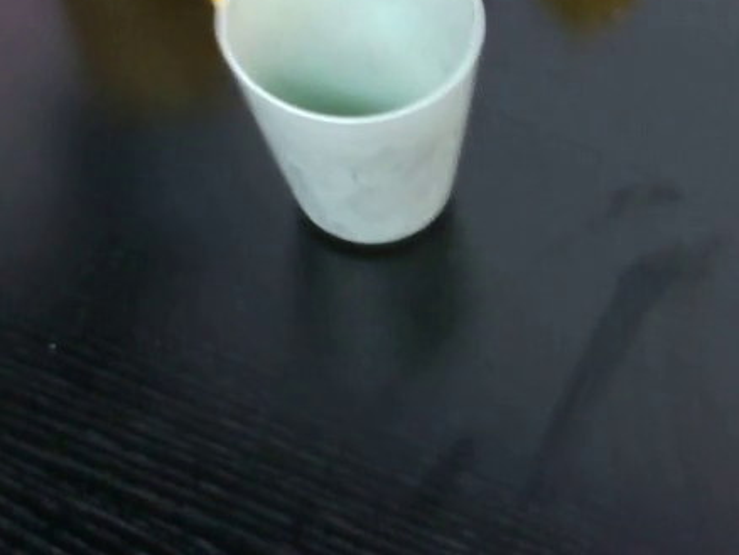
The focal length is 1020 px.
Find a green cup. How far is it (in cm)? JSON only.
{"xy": [355, 70], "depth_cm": 36.9}
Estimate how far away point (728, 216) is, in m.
0.38
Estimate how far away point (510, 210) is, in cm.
38.2
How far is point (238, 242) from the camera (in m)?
0.37
